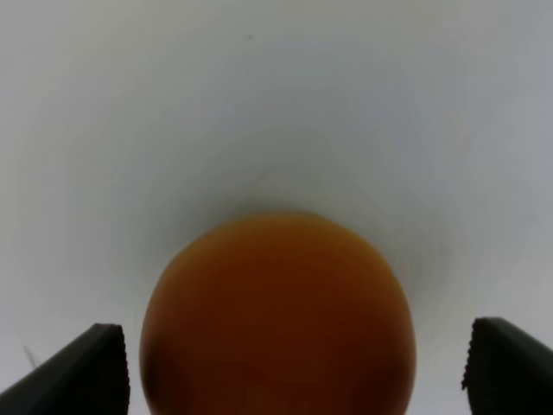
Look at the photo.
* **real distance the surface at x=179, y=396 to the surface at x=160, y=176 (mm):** 64
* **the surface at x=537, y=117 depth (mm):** 148
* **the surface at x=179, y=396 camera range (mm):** 116
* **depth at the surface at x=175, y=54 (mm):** 147
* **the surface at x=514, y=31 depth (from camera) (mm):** 144
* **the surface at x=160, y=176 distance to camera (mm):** 154
